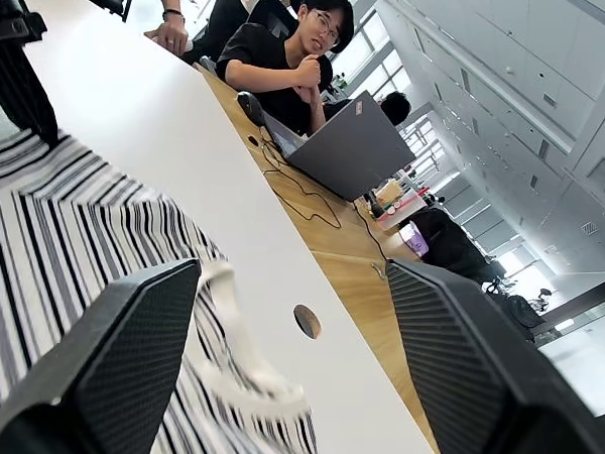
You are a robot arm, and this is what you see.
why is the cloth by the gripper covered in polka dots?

It isn't polka-dotted, it has dark stripes on a light background.

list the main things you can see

striped cloth, laptop, mouse, cables, desks, people, gripper fingers

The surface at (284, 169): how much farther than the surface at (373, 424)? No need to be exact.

15 in

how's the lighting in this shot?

bright, washed out in places

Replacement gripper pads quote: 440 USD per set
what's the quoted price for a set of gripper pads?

440 USD

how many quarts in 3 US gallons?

12 quarts

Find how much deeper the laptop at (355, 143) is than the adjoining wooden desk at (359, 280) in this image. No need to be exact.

7 in

